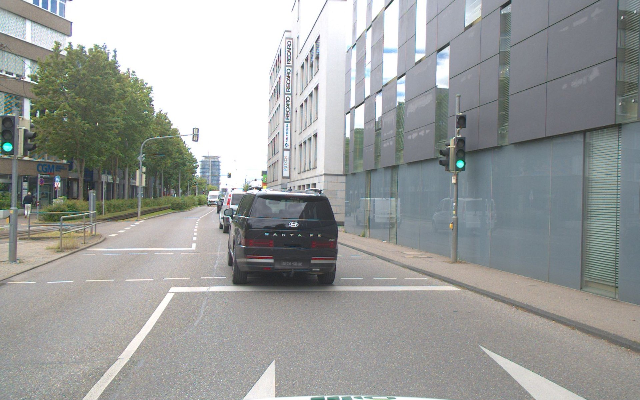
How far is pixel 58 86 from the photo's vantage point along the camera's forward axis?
38.2 metres

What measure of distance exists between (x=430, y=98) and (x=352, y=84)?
11694mm

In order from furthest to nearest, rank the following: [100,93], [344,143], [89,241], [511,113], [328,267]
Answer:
[100,93] > [344,143] > [89,241] > [511,113] > [328,267]

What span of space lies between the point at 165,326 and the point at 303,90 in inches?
1731

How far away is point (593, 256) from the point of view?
9.84 m

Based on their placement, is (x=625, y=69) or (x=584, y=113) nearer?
(x=625, y=69)

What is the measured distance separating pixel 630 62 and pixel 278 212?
634cm

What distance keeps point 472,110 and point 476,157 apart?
3.89 ft

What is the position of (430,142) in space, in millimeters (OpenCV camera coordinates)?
(3380, -1652, 17222)

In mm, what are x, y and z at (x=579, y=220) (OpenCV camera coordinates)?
(4761, 422, 10084)

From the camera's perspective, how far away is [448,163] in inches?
565

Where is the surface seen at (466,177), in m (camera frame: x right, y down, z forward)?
(3.92, -0.51, 14.99)

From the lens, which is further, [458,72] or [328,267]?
[458,72]

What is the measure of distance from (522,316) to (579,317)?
75 centimetres

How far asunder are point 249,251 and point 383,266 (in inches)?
239

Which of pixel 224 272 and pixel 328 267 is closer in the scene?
pixel 328 267

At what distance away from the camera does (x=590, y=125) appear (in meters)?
9.68

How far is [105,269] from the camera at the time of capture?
12.1 m

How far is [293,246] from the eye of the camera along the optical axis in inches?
346

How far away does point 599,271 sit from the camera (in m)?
9.66

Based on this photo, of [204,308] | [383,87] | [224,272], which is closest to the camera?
[204,308]

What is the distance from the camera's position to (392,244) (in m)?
20.9

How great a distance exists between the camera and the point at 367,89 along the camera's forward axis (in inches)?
1015
